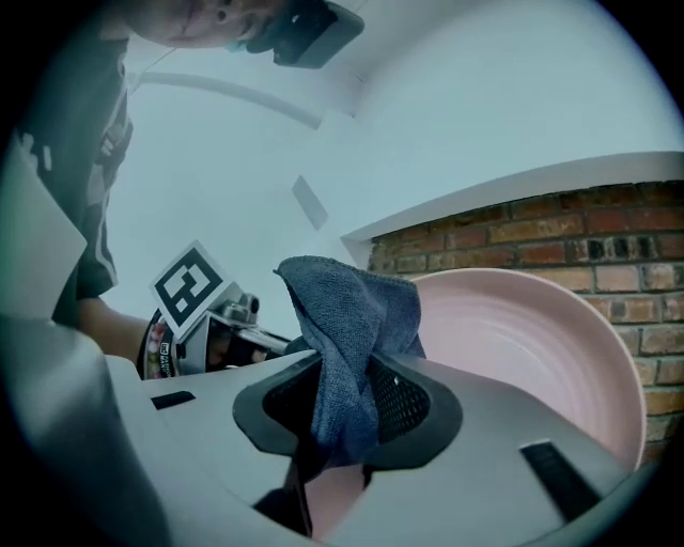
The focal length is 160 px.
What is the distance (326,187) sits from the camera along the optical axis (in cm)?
59.0

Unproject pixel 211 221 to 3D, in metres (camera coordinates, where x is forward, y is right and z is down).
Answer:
(0.547, -0.565, -0.214)

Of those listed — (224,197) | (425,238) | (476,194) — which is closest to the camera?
(476,194)

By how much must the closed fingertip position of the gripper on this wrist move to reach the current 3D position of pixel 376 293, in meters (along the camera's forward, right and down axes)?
(0.002, 0.029, -0.039)

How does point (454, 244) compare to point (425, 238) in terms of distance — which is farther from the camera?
point (425, 238)

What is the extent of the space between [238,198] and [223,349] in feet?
2.40

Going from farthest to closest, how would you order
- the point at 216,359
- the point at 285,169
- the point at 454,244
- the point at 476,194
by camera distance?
1. the point at 285,169
2. the point at 454,244
3. the point at 476,194
4. the point at 216,359

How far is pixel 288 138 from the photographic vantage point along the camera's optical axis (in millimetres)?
704

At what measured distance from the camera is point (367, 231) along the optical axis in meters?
0.58

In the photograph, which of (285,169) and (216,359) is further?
(285,169)

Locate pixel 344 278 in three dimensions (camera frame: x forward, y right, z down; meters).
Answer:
(0.104, 0.000, 0.004)

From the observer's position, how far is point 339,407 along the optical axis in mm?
82

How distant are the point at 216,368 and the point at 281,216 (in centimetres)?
67.0

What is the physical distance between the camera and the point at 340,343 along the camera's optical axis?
0.313 ft

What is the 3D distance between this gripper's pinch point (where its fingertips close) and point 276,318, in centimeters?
59.6

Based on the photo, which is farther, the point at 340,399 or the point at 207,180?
the point at 207,180

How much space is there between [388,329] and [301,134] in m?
1.08

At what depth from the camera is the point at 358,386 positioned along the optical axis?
0.304 feet

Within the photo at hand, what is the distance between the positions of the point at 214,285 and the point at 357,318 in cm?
11.0

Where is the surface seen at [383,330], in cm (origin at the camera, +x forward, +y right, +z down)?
(10.4, 2.6, 3.9)

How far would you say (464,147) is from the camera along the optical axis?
24.8 cm

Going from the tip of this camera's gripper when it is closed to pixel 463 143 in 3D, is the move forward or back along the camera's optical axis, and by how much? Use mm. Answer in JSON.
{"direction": "forward", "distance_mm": 142}

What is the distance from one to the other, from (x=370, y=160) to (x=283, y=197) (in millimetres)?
418

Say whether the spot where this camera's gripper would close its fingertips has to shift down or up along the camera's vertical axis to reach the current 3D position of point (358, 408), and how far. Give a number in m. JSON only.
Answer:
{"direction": "down", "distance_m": 0.036}

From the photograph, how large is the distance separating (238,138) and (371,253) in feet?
3.02

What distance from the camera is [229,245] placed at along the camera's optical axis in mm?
570

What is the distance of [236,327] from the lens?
0.363 feet
